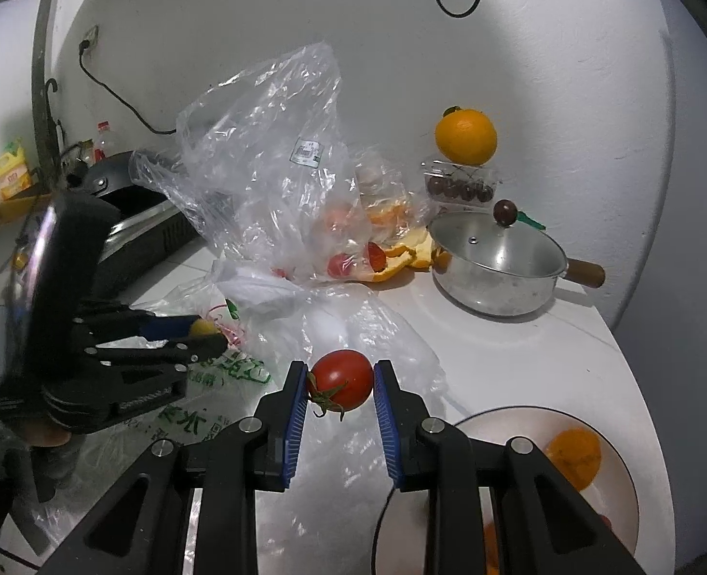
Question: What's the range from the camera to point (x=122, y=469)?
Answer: Roughly 137 millimetres.

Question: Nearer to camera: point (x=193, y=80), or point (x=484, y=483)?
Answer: Point (x=484, y=483).

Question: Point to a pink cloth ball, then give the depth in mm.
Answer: I can't answer that: there isn't a pink cloth ball in the photo.

